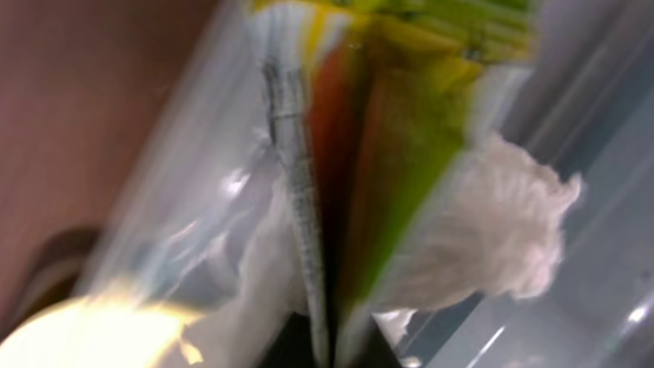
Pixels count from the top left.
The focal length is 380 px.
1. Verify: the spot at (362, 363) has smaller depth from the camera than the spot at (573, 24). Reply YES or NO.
YES.
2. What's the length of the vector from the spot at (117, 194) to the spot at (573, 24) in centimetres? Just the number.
25.0
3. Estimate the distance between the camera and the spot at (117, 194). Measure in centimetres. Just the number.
21.2
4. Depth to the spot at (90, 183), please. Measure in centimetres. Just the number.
21.1
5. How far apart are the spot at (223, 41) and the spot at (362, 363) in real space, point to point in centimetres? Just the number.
17.3
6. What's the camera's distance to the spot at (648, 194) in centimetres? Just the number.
19.8
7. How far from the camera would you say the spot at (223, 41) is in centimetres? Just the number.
19.3
